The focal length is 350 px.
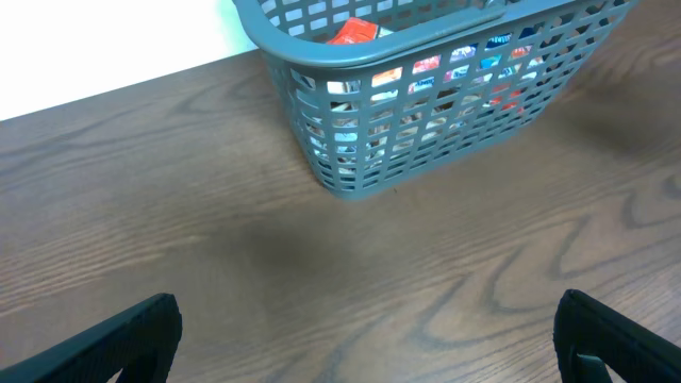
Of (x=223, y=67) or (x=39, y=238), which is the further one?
(x=223, y=67)

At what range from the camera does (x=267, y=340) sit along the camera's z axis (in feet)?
1.289

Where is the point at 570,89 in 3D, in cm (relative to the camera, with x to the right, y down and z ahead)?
(39.5, -17.7, 59.2)

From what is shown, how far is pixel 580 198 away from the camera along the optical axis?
48.2 cm

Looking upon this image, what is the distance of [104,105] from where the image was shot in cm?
58.7

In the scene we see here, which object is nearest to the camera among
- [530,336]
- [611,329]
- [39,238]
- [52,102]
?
[611,329]

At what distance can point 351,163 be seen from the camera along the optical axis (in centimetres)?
38.2

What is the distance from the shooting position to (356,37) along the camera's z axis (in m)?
0.463

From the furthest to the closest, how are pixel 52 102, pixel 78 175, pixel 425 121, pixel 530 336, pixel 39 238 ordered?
1. pixel 52 102
2. pixel 78 175
3. pixel 39 238
4. pixel 530 336
5. pixel 425 121

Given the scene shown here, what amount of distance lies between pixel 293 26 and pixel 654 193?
1.855ft

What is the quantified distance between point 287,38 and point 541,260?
15.90 inches

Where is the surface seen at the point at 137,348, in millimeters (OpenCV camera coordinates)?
(-47, 36, 78)

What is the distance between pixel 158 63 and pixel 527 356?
0.710 m

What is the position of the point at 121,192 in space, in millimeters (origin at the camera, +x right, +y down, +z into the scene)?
(-321, 0, 498)

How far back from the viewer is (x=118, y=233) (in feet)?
1.523

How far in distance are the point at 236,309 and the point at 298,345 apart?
8.6 cm

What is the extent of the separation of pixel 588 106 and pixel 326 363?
575 mm

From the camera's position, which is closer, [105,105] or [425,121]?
[425,121]

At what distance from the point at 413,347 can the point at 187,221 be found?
33.2 centimetres

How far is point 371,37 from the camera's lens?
0.467m

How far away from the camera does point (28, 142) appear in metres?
0.549

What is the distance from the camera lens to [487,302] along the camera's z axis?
411 mm

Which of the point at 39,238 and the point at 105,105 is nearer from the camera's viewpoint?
the point at 39,238
